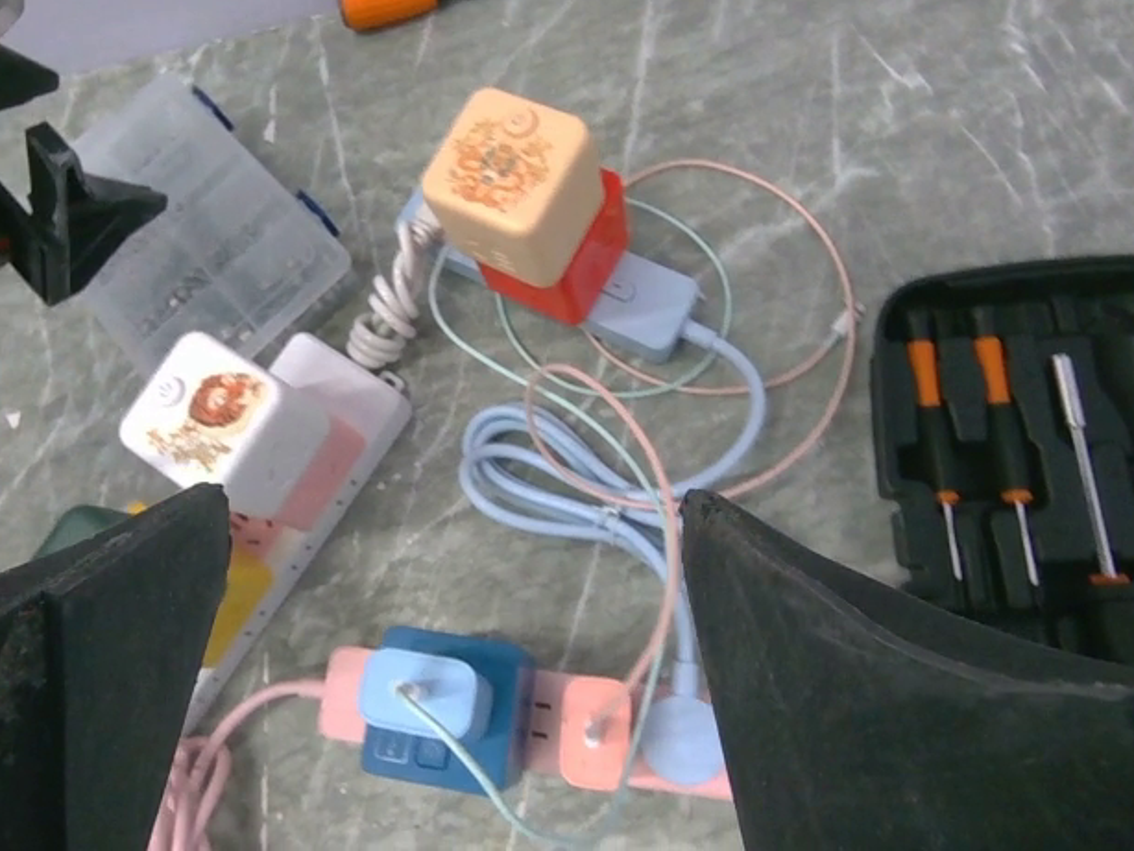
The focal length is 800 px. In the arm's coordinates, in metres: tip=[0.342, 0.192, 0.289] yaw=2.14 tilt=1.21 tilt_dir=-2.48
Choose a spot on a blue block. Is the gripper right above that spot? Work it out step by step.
Blue block: at (399, 757)
Going straight down, the gripper lands at: (608, 612)
Error right in the image ≈ -0.076 m
Error up in the image ≈ -0.062 m
Image right, in the arm's axes = (cos(yaw), sin(yaw)) = (cos(2.14), sin(2.14)) = (-0.539, 0.842)
Image up, in the arm's axes = (-sin(yaw), cos(yaw)) = (-0.842, -0.539)
Move = error right * image right + error up * image up = -0.076 * (-0.539, 0.842) + (-0.062) * (-0.842, -0.539) = (0.093, -0.031) m
Goal = tip + move = (0.342, 0.192) + (0.093, -0.031) = (0.435, 0.161) m
Distance to move = sqrt(0.093^2 + (-0.031)^2) = 0.098 m
Lined up (within 0.02 m)? 0.098 >= 0.02, so no
